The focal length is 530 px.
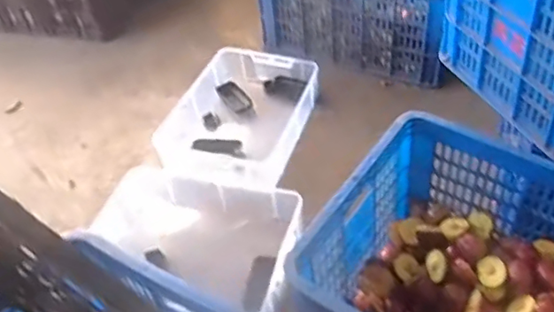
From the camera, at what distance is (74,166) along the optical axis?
1295mm

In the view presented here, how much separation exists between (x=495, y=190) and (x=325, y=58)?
0.705m

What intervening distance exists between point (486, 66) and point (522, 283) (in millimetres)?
361

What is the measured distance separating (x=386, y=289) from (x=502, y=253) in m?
0.208

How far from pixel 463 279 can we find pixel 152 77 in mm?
980

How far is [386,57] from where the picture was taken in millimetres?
1342

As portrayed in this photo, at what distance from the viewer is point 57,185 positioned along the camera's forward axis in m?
1.261

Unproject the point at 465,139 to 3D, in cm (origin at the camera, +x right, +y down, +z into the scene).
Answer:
(31.1, -2.5, 82.9)

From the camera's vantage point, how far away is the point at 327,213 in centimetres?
76.3

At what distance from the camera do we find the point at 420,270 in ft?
2.969

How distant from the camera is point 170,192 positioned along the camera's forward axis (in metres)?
1.163

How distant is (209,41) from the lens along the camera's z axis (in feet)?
5.210

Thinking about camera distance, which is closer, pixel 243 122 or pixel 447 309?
pixel 447 309

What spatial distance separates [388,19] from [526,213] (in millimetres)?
620

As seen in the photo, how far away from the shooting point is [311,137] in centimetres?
128.6

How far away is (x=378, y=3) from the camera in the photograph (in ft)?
4.088

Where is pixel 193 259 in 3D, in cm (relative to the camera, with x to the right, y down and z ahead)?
(-14.7, 19.3, 111.3)

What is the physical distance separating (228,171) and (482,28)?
59.1cm

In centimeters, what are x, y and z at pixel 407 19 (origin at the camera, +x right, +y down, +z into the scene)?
(32.0, -33.4, 123.6)
